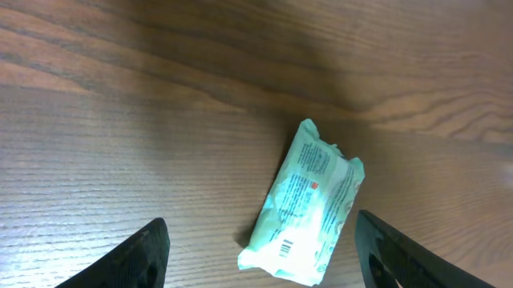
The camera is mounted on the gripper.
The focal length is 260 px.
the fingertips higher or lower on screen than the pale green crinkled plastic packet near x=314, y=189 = lower
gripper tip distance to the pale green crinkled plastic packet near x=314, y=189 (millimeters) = 119
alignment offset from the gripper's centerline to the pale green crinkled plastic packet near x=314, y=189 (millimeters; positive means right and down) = 47, 47
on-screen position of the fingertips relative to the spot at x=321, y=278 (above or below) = above
